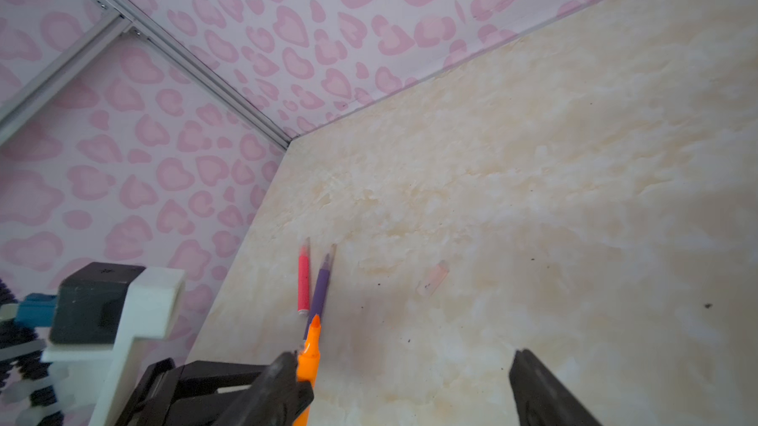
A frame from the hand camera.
Query: How far am I from the orange pen at (310, 356), measured at the fingertips? In millimeters, please. Use a full sentence.
Result: The gap between the jaw tips and the orange pen at (310, 356) is about 135 mm.
Query: How far forward, along the gripper's axis, is the purple pen at (321, 286) from the tips of the jaws? In millimeters, please. Use a full sentence.
Result: Only counting the approach direction, the purple pen at (321, 286) is forward of the fingertip plane by 256 mm.
Query: Checking alignment with the purple pen at (321, 286): does the arm go left or right? Use a full sentence.
Result: Measured against the claw, the purple pen at (321, 286) lies left.
